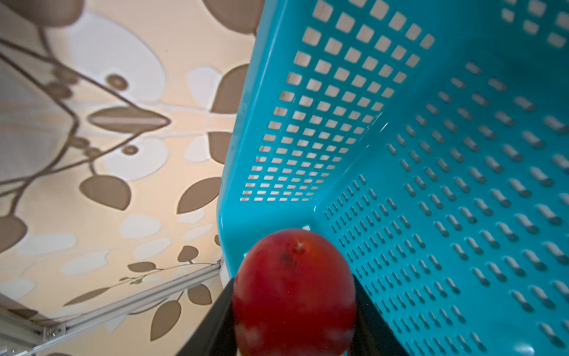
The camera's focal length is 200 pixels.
Checking: how far is the red-yellow fruit at (294, 293) from pixel (197, 147)? Use a full sentence.
=> A string stretched from the red-yellow fruit at (294, 293) to pixel (197, 147) would measure 29.6 centimeters.
depth check: the red-yellow fruit at (294, 293) beyond pixel (197, 147)?
=> no
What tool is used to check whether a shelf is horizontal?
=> A spirit level
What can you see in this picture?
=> A shiny, round red object is held between dark gripper fingers beside a blue plastic basket with many holes, on a beige surface with a leaf pattern.
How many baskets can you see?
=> There is one basket.
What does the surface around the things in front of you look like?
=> Beige with brown and white leaves
